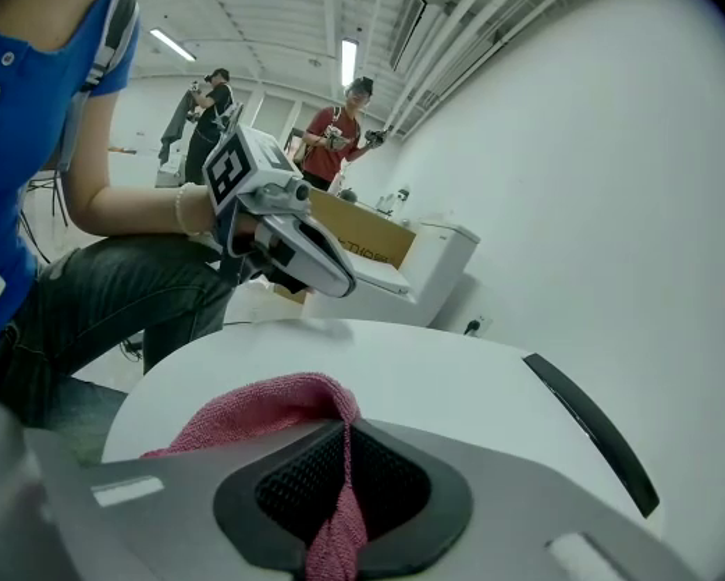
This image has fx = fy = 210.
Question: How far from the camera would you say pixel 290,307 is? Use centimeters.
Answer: Its depth is about 112.2 cm.

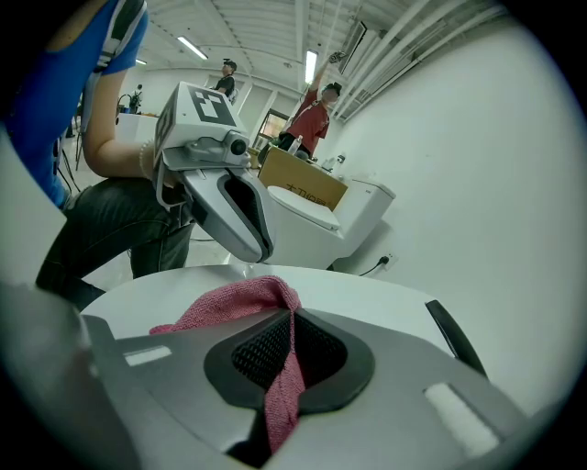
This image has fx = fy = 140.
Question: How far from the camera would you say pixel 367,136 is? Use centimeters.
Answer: Its depth is about 150.3 cm.

